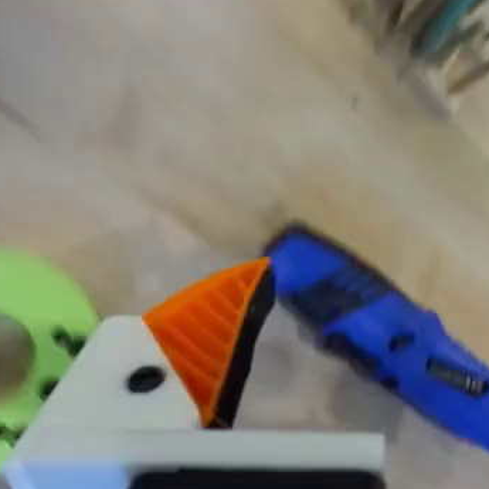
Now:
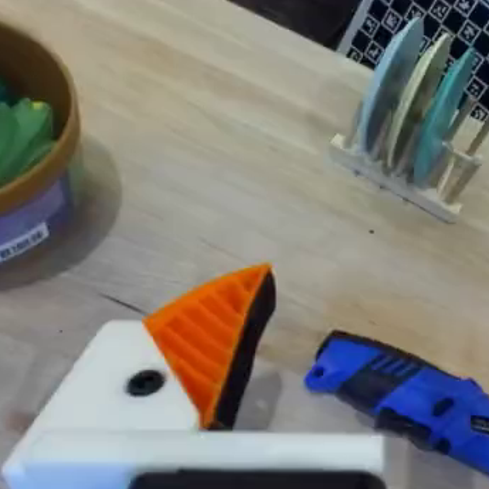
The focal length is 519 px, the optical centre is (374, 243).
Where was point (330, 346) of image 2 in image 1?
[288, 246]
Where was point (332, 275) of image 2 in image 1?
[297, 145]
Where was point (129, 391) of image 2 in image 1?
on the gripper
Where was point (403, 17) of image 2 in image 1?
out of view
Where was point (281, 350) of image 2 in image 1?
[217, 227]
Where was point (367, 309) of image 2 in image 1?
[331, 199]
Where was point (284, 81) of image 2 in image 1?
out of view
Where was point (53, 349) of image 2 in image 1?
out of view
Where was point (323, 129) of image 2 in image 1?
out of view
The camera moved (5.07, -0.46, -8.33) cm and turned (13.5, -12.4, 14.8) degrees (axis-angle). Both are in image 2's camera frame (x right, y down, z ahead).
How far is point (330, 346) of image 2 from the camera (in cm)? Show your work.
Same point in image 1: (288, 246)
Lens distortion: small
Without the rotation = (288, 246) rotated by (-13.5, 12.4, -14.8) degrees = (419, 377)
Parallax in x = 419 − 330 = 89 px
Pixels from centre = 419 − 374 = 45 px
Depth = (focal length × move right − pixels from centre × move ahead) ÷ parallax = (519 × 5.07 − 45 × (-8.33)) ÷ 89 = (2631.33 − (-374.85)) ÷ 89 = 3006.18 ÷ 89 = 33.8 cm
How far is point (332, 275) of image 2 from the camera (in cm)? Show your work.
Same point in image 1: (297, 145)
Lens distortion: small
Without the rotation = (297, 145) rotated by (-13.5, 12.4, -14.8) degrees = (403, 276)
Parallax in x = 403 − 332 = 71 px
Pixels from centre = 403 − 374 = 29 px
Depth = (focal length × move right − pixels from centre × move ahead) ÷ parallax = (519 × 5.07 − 29 × (-8.33)) ÷ 71 = (2631.33 − (-241.57)) ÷ 71 = 2872.9 ÷ 71 = 40.5 cm
